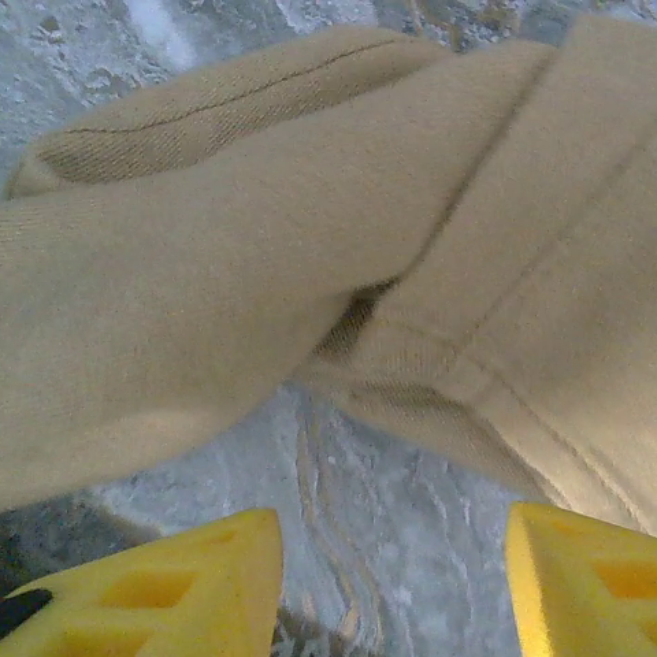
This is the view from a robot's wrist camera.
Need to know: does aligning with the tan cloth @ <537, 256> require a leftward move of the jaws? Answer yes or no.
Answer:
No
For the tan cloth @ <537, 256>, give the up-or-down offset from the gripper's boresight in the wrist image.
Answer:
Up 35 millimetres
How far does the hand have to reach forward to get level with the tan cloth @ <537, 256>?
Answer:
About 47 millimetres
